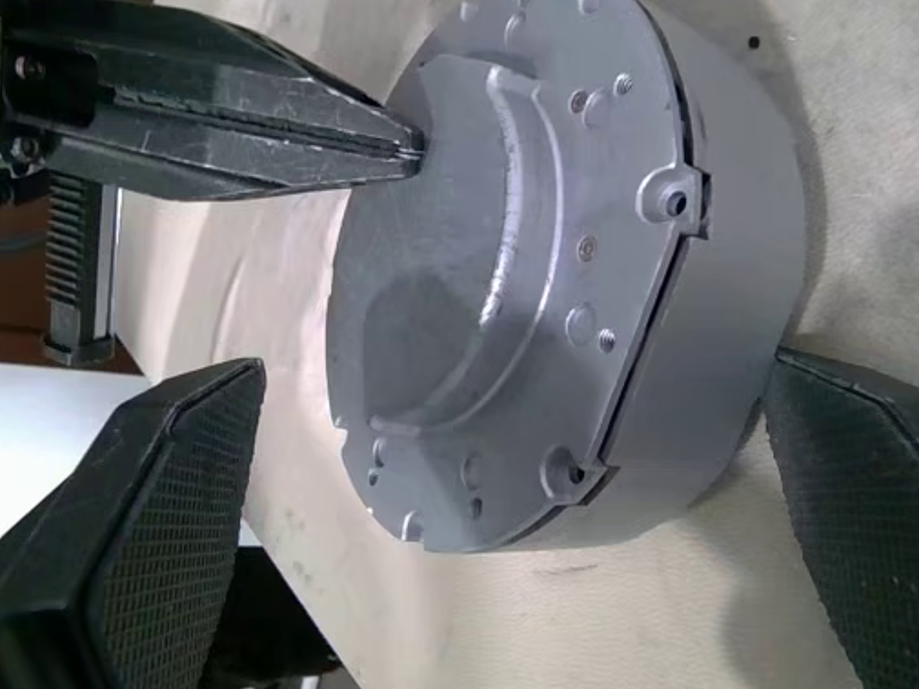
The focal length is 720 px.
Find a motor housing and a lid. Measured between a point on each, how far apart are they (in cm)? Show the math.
Motor housing: at (725, 295), depth ≈ 8.6 cm
Lid: at (508, 259), depth ≈ 9.9 cm
Offset across the image ≈ 2.5 cm
Depth offset = 9.9 - 8.6 = 1.3 cm
Distance = sqrt(offset across the image^2 + depth offset^2) = sqrt(2.5^2 + 1.3^2) = 2.8 cm
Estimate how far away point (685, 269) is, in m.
0.081
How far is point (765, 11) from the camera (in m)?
0.112
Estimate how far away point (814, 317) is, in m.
0.099
